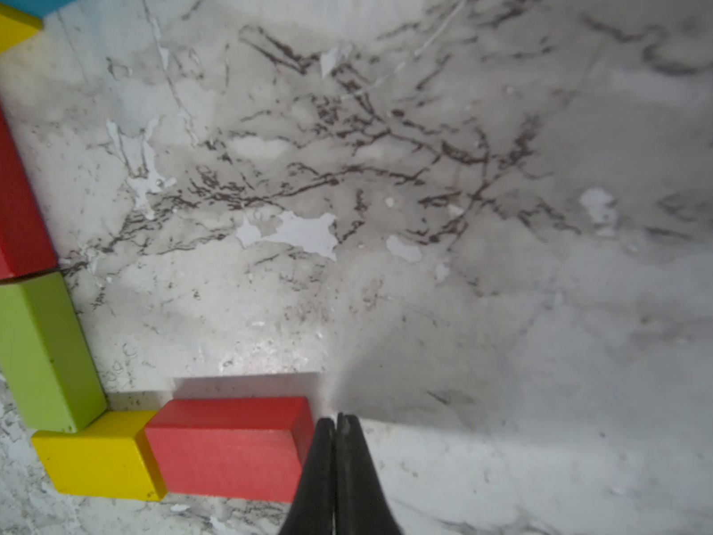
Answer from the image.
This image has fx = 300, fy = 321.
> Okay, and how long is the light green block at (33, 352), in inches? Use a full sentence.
The estimated length of the light green block at (33, 352) is 2.4 in.
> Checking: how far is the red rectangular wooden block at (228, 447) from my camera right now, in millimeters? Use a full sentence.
Looking through the camera, the red rectangular wooden block at (228, 447) is about 104 mm away.
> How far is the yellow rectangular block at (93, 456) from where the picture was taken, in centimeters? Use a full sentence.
The distance from the camera to the yellow rectangular block at (93, 456) is 12.2 cm.
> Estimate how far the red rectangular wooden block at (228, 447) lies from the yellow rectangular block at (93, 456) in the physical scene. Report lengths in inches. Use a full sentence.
As the crow flies, the yellow rectangular block at (93, 456) to the red rectangular wooden block at (228, 447) is 2.6 in.
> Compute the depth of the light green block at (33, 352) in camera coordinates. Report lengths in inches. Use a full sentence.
The distance from the camera to the light green block at (33, 352) is 4.5 in.
